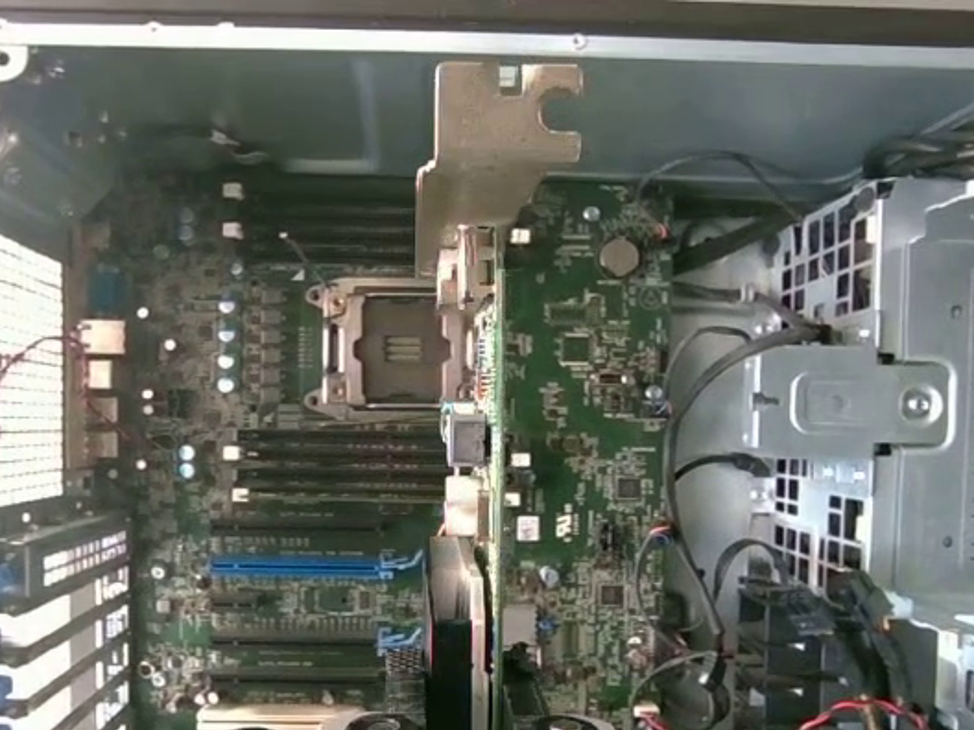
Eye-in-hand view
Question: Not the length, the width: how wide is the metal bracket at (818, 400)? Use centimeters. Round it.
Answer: Best guess: 5 cm.

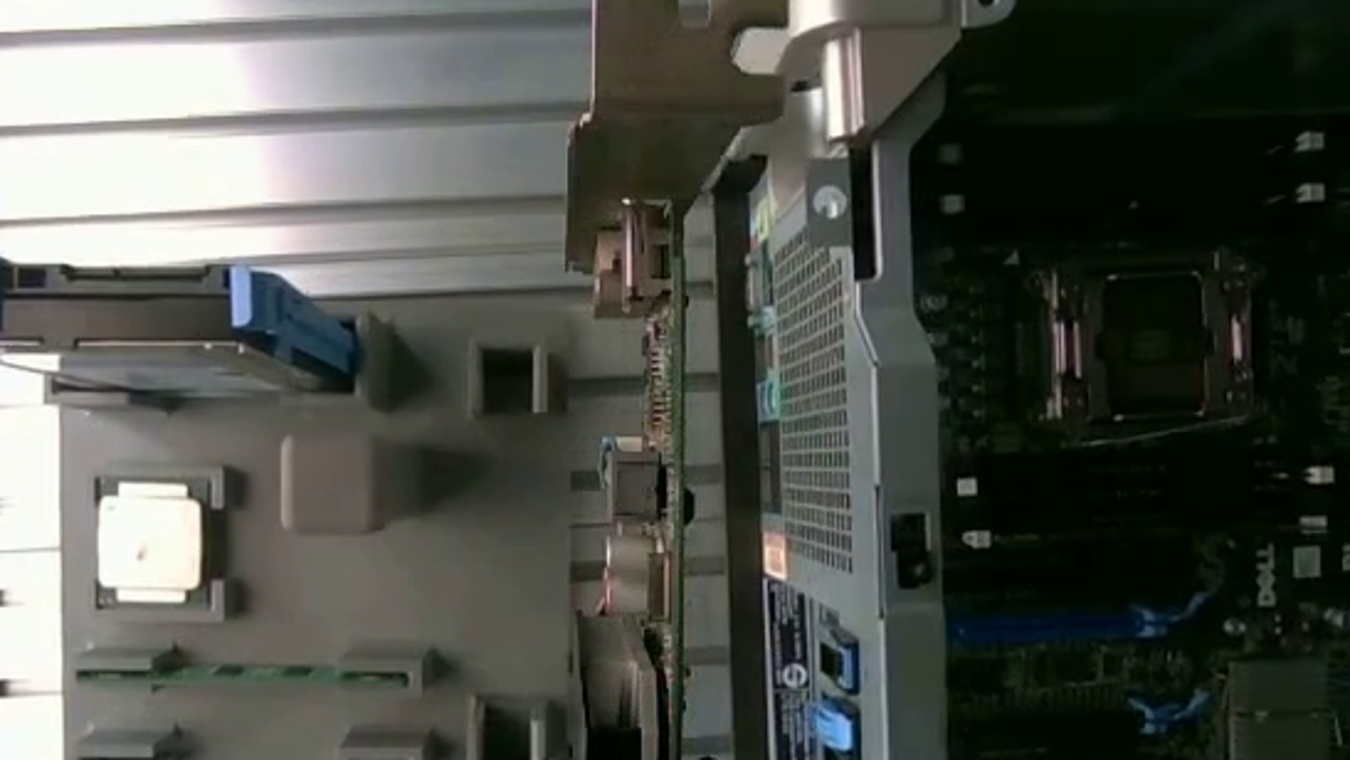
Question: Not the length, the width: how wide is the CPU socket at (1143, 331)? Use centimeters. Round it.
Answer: Best guess: 9 cm.

